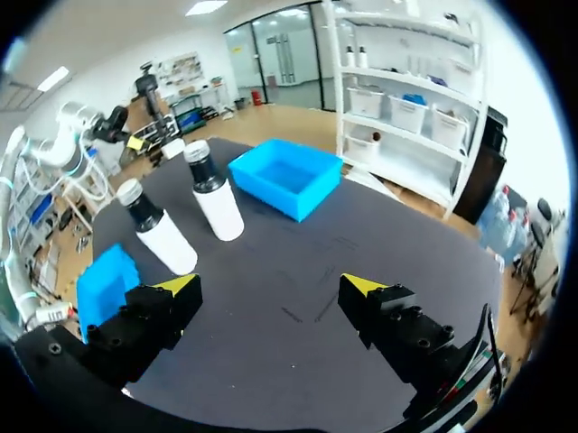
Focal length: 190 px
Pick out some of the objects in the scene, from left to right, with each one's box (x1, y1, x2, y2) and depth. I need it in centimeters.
1. white bottle: [117, 179, 198, 275]; 23.9 cm
2. cardboard box: [126, 92, 170, 133]; 260.7 cm
3. white bottle: [183, 140, 244, 242]; 29.1 cm
4. blue plastic bin: [228, 139, 342, 222]; 49.5 cm
5. red fire extinguisher: [251, 89, 263, 106]; 381.4 cm
6. white metal shelf: [341, 150, 452, 207]; 139.7 cm
7. white metal shelf: [342, 113, 467, 163]; 115.8 cm
8. white bottle: [346, 46, 356, 67]; 102.7 cm
9. white storage basket: [348, 88, 384, 118]; 117.8 cm
10. white storage basket: [348, 137, 379, 164]; 144.6 cm
11. white bottle: [359, 46, 368, 69]; 101.6 cm
12. white storage basket: [388, 96, 429, 134]; 95.0 cm

